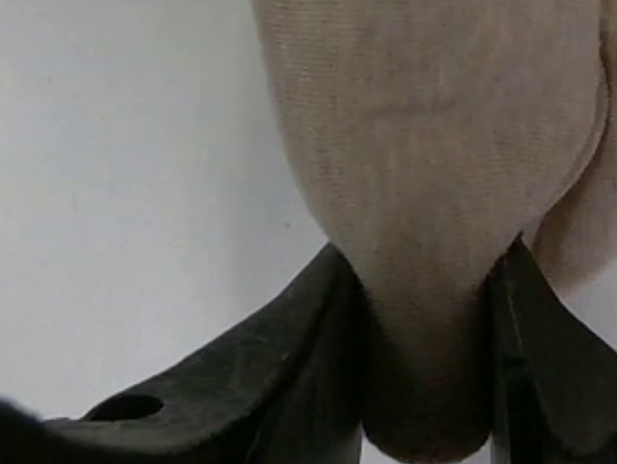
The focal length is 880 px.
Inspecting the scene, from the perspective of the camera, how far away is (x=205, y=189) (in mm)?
177

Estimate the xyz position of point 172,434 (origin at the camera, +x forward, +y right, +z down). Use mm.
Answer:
(69, -10, 15)

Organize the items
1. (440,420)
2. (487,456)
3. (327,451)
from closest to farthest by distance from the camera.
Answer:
1. (327,451)
2. (440,420)
3. (487,456)

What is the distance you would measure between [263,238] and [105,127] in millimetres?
37

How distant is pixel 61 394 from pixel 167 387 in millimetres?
140

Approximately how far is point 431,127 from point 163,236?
0.090m

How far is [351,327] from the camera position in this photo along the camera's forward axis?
0.118 metres

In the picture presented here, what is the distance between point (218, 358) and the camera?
0.095 m

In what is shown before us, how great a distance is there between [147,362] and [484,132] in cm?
11.8

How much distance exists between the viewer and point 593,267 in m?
0.152

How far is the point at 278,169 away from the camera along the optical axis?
0.168m

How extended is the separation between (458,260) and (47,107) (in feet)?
0.325

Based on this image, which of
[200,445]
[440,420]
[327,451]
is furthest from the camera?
[440,420]

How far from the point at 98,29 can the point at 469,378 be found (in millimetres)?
95

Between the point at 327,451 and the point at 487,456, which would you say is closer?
the point at 327,451

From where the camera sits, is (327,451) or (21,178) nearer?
(327,451)

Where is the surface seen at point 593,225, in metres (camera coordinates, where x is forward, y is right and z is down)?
(0.144, 0.048, -0.001)

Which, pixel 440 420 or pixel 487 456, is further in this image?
pixel 487 456

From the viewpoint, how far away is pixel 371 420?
0.433 feet

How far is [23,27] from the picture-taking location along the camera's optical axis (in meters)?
0.174

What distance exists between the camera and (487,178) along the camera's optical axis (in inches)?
4.43

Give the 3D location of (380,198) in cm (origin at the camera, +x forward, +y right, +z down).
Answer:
(11.4, 0.9, -0.4)

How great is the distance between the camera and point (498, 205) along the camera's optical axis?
0.377ft
